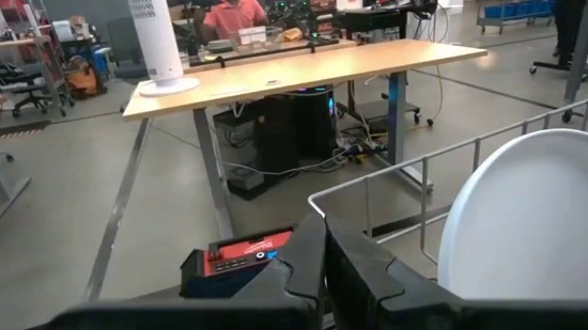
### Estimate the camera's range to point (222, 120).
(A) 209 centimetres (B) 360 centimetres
A

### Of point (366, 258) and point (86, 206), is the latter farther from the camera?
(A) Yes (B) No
A

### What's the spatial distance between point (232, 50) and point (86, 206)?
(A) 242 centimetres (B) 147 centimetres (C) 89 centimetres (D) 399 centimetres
B

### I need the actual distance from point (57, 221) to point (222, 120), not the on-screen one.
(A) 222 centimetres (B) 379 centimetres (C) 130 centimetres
C

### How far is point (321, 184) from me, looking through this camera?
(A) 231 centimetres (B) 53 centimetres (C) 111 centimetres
A

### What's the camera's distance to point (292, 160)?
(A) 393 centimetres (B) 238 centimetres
B

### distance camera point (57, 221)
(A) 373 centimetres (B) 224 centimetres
B

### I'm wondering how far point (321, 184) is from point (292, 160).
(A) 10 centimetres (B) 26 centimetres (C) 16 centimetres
B

